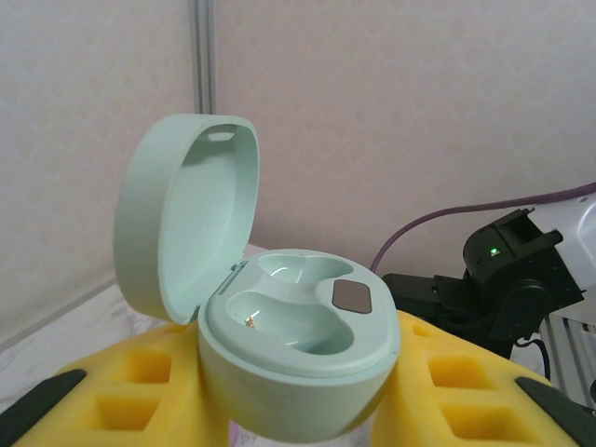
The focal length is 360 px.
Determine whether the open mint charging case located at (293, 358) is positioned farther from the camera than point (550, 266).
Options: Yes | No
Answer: No
